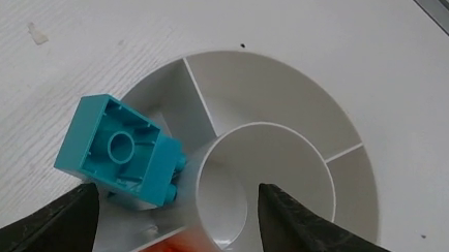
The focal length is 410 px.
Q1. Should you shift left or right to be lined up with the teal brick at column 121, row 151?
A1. left

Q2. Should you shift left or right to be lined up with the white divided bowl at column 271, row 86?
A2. right

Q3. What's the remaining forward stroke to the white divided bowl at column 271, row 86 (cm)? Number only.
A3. 8.2

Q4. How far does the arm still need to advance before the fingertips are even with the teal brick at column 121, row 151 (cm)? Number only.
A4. 2.1

